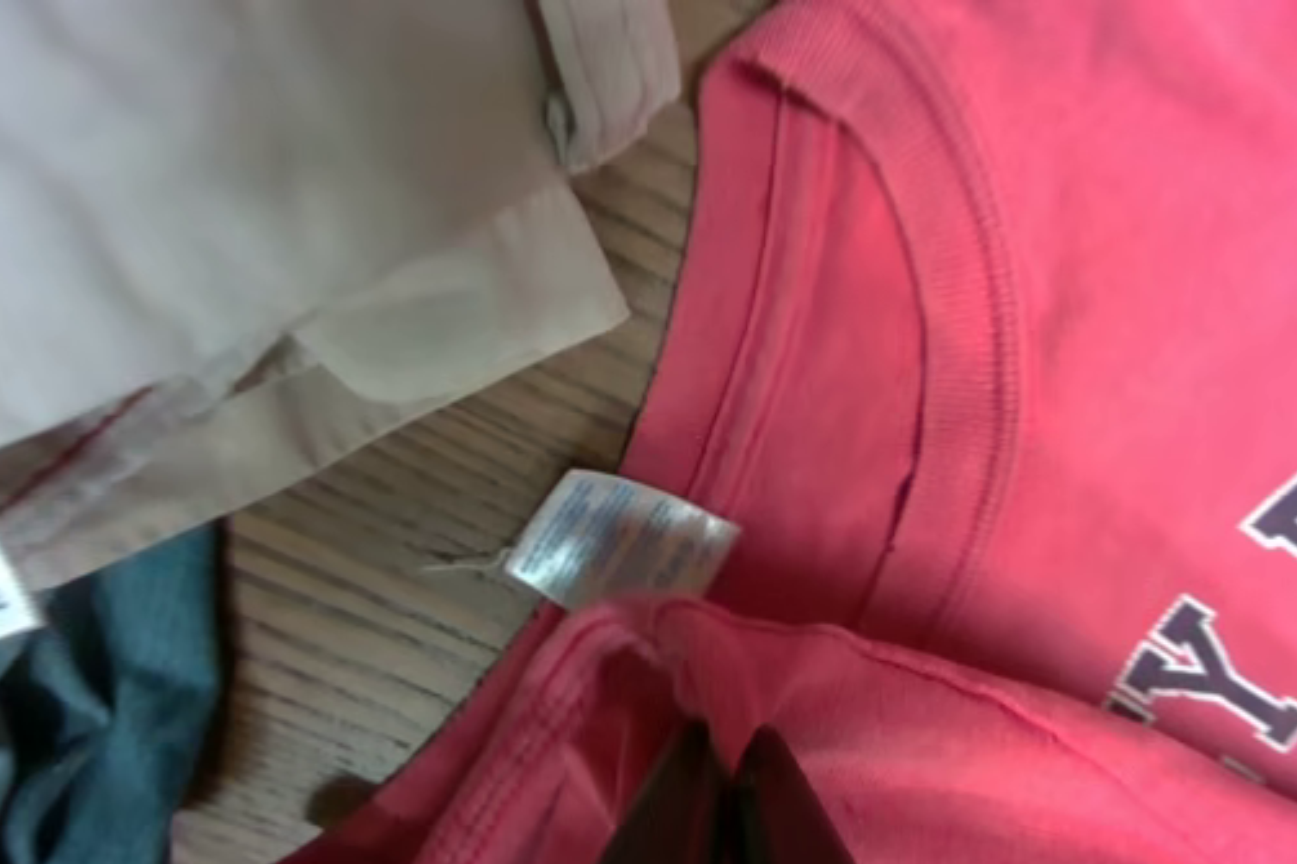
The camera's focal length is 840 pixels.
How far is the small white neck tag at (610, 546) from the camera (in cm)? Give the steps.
True size ≈ 3.6 cm
Edges: (540, 511), (703, 593)
Apparent size = sqrt((703 - 540)^2 + (593 - 511)^2) = 182 px
Depth = focal length * true size / apparent size = 840 * 3.6 / 182 = 16.6 cm
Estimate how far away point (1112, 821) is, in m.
0.170
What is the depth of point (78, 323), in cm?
7.7
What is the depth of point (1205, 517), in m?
0.175
